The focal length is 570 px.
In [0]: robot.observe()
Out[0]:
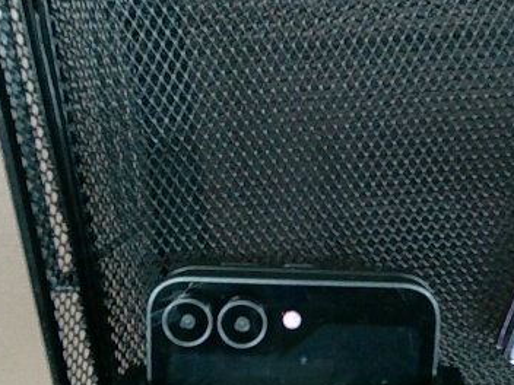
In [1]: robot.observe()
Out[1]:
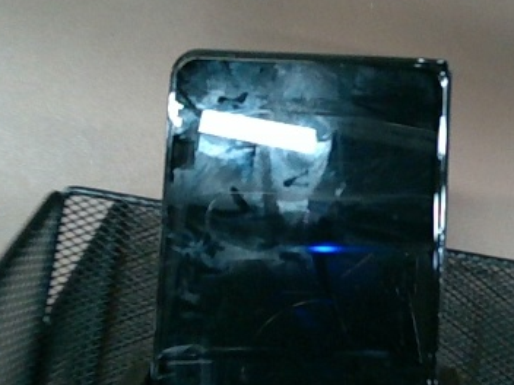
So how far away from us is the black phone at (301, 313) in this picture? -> 142 mm
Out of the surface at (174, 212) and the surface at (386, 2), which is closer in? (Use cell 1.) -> the surface at (174, 212)
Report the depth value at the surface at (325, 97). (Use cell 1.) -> 143 mm
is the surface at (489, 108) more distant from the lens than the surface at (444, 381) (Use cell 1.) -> yes
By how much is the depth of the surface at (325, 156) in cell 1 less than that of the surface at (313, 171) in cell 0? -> 145 mm
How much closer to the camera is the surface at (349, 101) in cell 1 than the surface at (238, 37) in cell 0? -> 136 mm
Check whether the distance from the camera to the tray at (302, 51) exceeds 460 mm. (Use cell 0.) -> no
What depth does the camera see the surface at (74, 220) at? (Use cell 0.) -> 172 mm
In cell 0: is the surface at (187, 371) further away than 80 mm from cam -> yes
